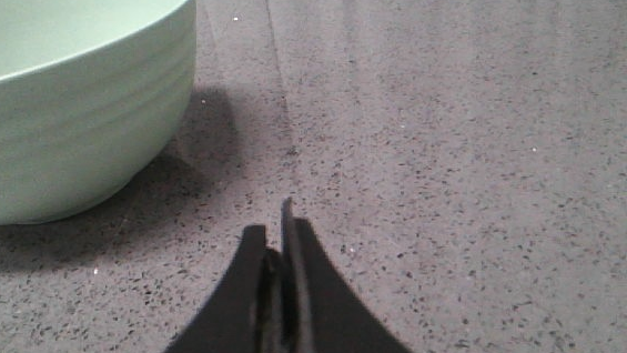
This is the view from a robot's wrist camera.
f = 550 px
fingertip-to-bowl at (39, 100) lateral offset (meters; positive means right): -0.09
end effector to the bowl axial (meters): 0.10
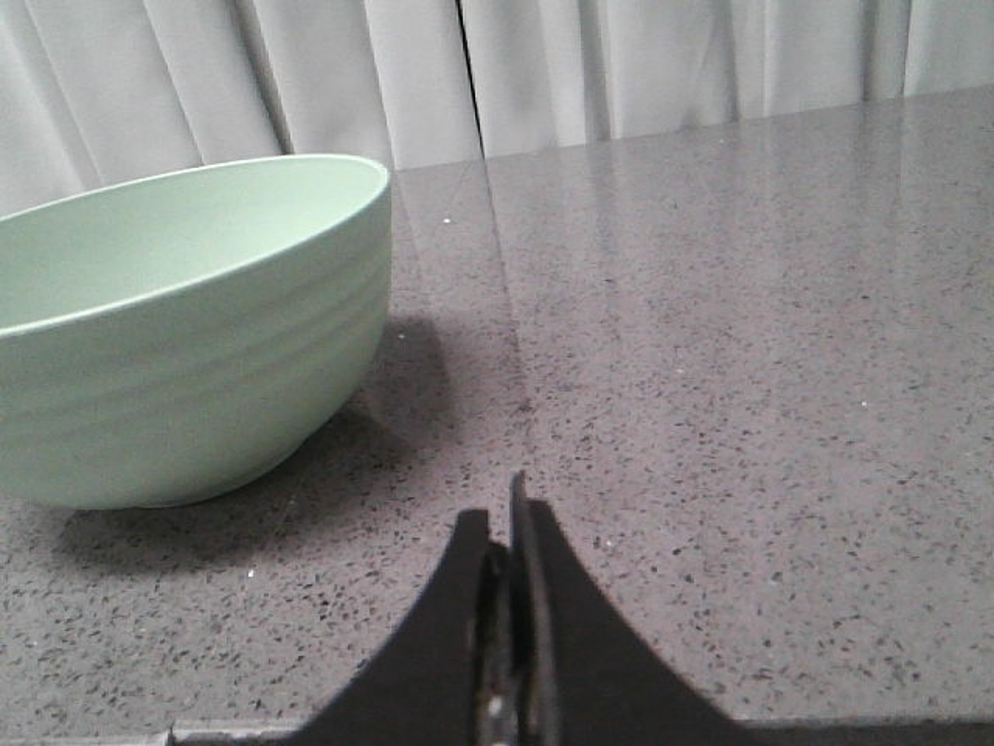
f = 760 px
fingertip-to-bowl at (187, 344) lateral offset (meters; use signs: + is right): -0.09
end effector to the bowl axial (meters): 0.10
